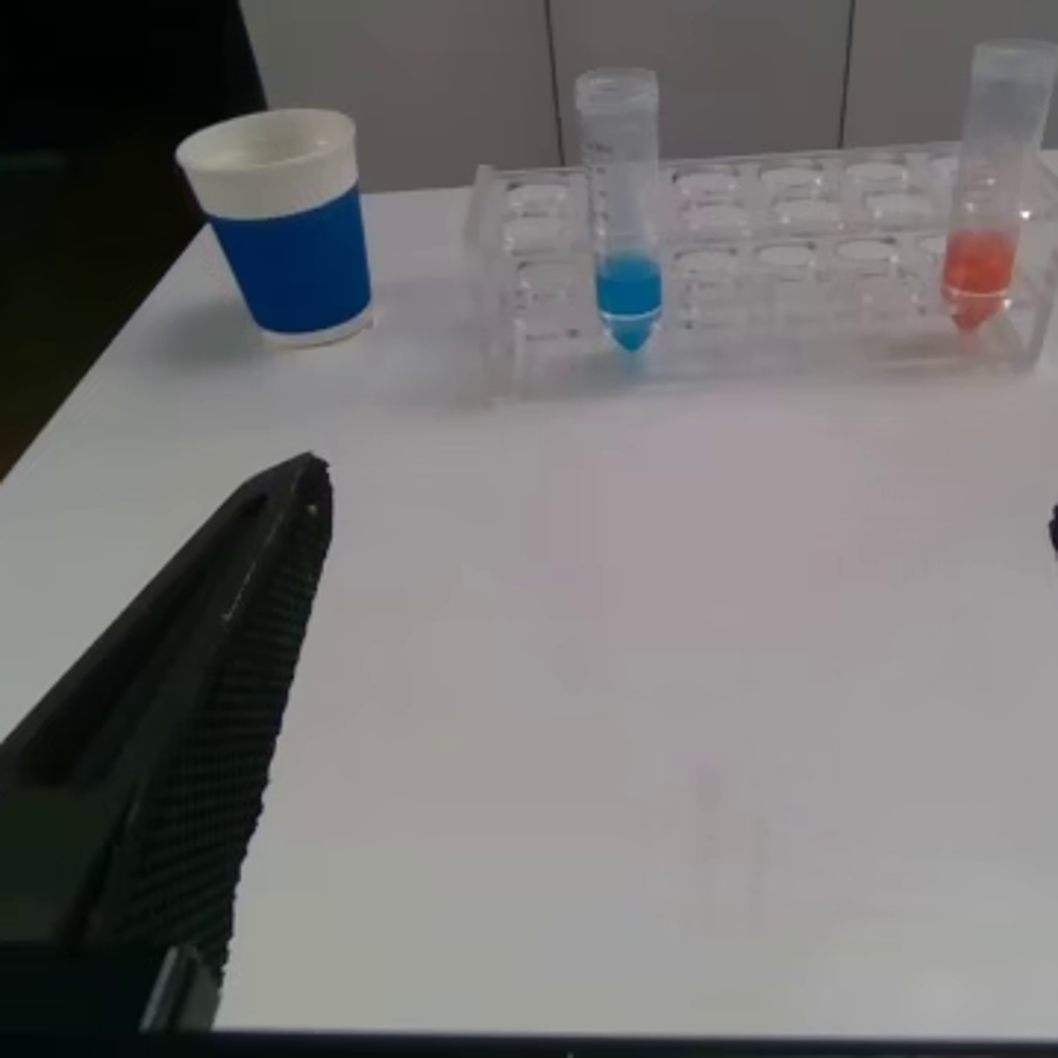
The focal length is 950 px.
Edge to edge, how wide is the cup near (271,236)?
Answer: 63 millimeters
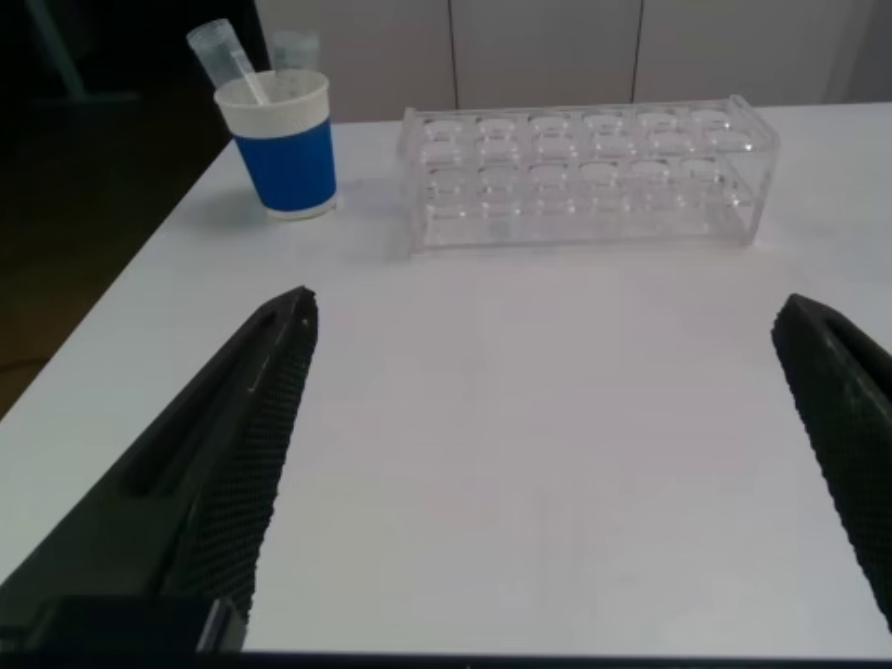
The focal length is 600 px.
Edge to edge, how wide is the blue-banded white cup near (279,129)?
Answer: 62 millimeters
